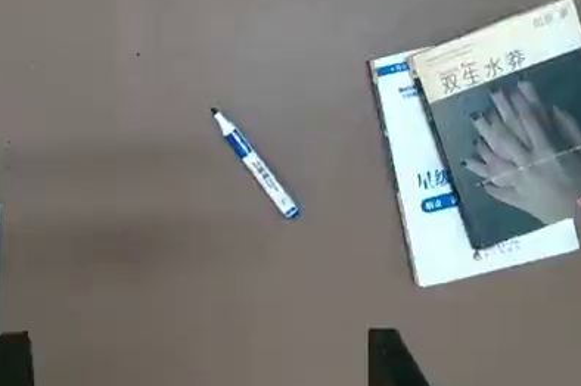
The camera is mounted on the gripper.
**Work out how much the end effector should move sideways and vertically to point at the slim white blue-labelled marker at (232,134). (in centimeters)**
Right: 0.3 centimeters, up: 0.6 centimeters.

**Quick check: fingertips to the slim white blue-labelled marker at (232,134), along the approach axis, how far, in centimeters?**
Roughly 41.0 centimeters.

